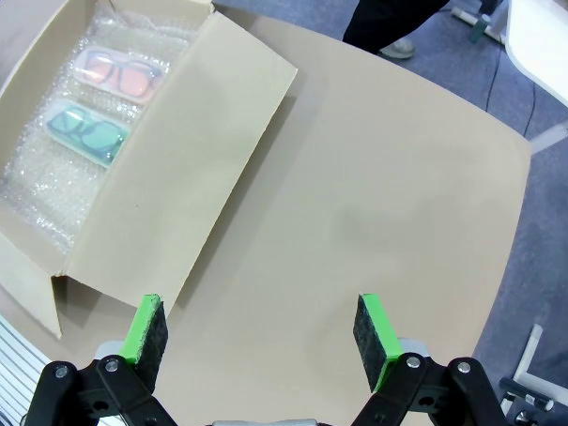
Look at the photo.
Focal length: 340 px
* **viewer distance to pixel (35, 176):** 40.8 cm
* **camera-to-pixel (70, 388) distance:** 7.5 cm
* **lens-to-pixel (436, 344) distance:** 37.5 cm
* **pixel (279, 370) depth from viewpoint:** 37.4 cm
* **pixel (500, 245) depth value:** 39.4 cm
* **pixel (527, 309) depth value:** 123.3 cm
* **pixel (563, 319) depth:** 121.4 cm
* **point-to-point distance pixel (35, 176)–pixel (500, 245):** 67.3 cm
